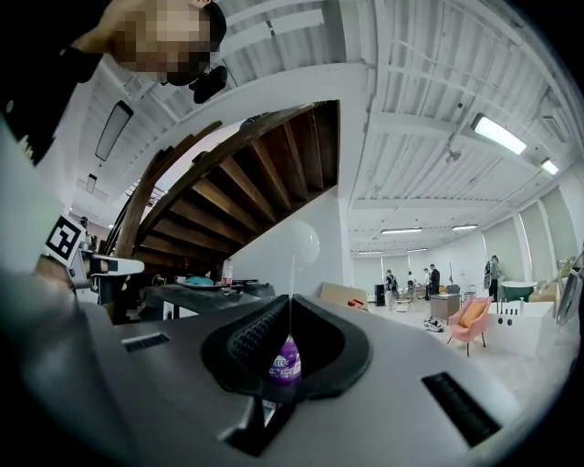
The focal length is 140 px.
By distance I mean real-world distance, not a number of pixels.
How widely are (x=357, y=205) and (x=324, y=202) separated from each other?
3.076 feet

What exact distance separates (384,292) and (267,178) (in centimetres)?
597.9

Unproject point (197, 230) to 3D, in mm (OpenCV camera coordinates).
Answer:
(-1074, 9, 1395)

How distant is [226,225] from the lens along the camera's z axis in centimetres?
156.8

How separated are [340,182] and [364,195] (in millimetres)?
967

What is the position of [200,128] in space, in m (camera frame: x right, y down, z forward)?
(-0.826, -0.916, 0.942)

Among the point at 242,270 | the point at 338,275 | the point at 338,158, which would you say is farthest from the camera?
the point at 242,270

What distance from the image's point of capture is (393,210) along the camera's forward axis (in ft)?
7.819

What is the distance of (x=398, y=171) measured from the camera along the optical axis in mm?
1642

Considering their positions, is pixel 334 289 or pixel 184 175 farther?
pixel 334 289

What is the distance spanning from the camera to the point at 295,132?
1.088 metres

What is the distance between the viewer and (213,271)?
6.439ft

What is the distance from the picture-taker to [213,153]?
0.859 meters

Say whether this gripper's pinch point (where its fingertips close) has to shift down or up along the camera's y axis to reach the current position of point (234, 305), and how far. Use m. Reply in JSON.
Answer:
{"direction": "down", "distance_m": 0.343}

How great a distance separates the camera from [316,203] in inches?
76.93

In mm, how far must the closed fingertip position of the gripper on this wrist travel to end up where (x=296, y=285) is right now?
1720

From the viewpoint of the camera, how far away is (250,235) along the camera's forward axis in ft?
6.450

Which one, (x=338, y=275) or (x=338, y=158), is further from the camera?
(x=338, y=275)

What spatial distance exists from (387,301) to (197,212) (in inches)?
254.60

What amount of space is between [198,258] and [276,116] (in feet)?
5.952

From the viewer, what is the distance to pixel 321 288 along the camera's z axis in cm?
158.3

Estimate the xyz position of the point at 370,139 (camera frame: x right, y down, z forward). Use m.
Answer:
(0.722, -0.837, 1.043)

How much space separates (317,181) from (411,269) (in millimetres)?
5038

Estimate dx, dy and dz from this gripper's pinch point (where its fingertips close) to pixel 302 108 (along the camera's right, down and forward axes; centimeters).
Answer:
(8.4, -93.0, 70.8)

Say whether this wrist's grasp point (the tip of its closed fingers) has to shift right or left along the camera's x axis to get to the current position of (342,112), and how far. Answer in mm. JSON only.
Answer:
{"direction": "right", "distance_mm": 399}

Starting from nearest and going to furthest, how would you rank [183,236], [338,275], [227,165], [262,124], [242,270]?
[262,124], [227,165], [183,236], [338,275], [242,270]

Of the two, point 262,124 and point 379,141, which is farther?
point 379,141
